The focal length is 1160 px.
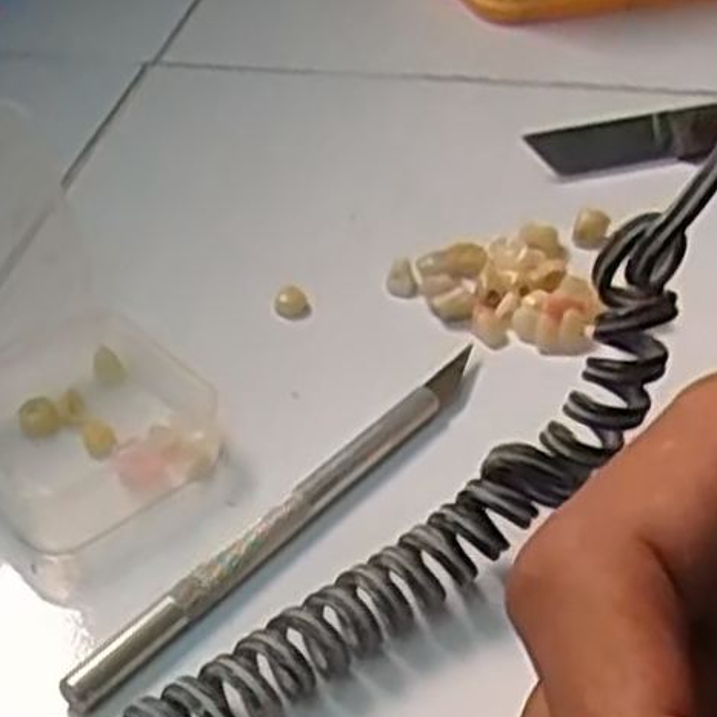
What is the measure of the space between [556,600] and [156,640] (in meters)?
0.11

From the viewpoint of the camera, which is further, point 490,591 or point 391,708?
point 490,591

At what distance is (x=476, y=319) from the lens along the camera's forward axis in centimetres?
31.7

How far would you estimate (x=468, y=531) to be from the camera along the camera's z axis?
0.787 feet

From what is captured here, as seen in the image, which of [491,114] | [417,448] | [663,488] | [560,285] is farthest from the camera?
[491,114]

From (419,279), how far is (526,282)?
0.099 ft

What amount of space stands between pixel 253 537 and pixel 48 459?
0.06m

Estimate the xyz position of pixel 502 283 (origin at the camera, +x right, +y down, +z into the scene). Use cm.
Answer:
(4.0, -2.1, 32.7)

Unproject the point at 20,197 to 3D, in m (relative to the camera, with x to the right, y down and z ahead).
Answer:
(-0.083, -0.039, 0.283)

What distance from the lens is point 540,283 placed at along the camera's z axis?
1.079ft

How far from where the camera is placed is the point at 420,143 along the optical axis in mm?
474

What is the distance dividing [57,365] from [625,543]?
0.18 meters

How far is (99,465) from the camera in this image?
276mm

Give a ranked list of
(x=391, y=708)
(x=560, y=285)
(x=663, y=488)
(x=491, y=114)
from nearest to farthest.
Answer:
1. (x=663, y=488)
2. (x=391, y=708)
3. (x=560, y=285)
4. (x=491, y=114)

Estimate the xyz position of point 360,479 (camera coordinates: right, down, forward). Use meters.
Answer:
(0.000, 0.028, 0.270)

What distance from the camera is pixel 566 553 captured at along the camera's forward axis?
0.496 feet

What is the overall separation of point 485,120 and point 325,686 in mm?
284

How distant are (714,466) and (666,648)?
0.101 ft

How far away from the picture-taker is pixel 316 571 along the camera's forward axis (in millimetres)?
252

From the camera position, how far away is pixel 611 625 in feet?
0.47

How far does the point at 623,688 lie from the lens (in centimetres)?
13.8

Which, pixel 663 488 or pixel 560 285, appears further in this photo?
pixel 560 285

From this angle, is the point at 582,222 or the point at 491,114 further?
the point at 491,114
